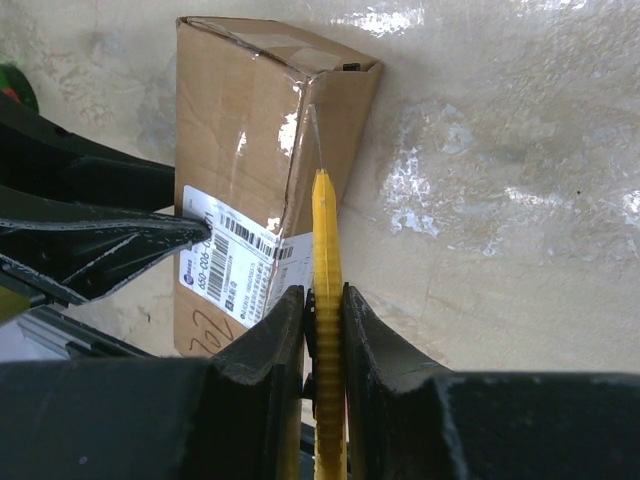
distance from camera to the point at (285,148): 0.171 m.
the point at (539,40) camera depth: 0.167 m.
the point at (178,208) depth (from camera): 0.227 m.
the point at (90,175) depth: 0.221 m.
